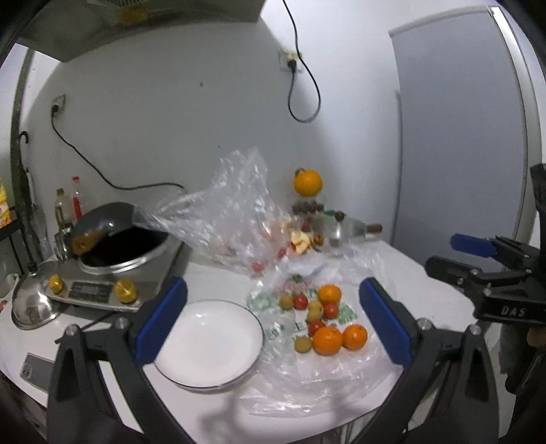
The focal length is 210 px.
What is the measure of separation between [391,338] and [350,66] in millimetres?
990

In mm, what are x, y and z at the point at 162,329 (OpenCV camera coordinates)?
(-51, 52, 79)

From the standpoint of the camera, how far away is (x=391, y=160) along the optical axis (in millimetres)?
860

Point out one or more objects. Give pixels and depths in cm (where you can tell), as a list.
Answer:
- pot lid (29, 304)
- empty white plate (208, 343): 27.7 cm
- wok (119, 246): 39.1 cm
- flattened clear plastic bag (341, 376)
- phone (36, 367)
- crumpled clear bag (232, 218)

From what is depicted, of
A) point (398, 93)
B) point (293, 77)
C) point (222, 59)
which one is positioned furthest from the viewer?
point (398, 93)

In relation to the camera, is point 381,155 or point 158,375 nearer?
point 158,375

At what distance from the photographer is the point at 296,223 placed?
64.4 cm

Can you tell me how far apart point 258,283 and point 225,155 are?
0.484 m

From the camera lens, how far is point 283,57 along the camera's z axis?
2.018ft

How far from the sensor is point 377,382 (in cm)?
19.1

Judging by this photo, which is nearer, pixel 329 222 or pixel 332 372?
pixel 332 372

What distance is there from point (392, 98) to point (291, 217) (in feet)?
2.621

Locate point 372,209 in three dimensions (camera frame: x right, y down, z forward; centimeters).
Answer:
(48.1, -5.4, 91.2)

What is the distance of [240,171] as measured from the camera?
18.08 inches

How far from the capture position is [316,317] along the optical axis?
32.0 centimetres

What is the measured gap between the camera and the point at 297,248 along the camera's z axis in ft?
1.799

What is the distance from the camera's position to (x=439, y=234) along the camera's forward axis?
51.6 centimetres

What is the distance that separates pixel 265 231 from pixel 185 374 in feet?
1.168
